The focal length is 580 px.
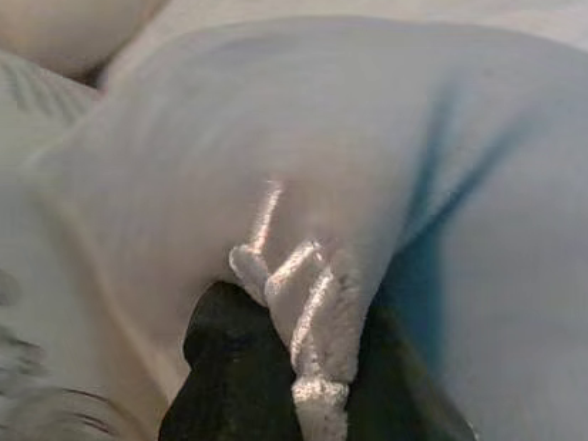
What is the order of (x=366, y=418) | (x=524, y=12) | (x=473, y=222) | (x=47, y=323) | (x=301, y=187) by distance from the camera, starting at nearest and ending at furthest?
(x=366, y=418) < (x=301, y=187) < (x=473, y=222) < (x=47, y=323) < (x=524, y=12)

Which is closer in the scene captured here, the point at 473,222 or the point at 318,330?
the point at 318,330

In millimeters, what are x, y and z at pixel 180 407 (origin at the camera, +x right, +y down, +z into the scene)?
(-13, 21, 64)

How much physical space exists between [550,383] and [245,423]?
2.14 inches

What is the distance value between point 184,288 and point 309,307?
0.04 m

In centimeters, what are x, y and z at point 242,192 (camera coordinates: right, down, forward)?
(-0.8, -0.4, 9.0)

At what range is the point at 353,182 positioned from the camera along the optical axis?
0.09m

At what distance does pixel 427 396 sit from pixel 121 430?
140 mm

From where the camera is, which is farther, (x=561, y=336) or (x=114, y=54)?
(x=114, y=54)

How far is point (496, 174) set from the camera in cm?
11.8

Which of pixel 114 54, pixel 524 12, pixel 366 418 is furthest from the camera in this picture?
pixel 114 54

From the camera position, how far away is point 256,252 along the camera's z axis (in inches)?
3.13

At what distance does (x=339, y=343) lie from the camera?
0.218 feet

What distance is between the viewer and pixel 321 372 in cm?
6.5

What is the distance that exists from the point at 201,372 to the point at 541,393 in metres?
0.05

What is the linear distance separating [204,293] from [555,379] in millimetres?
56

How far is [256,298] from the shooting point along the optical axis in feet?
0.25

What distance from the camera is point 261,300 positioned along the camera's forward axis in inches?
2.97

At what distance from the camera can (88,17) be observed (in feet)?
2.88

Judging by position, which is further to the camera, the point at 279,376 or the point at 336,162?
the point at 336,162

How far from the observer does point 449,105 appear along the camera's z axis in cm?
11.8

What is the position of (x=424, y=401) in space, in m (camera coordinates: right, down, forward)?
(0.014, 0.019, 0.062)
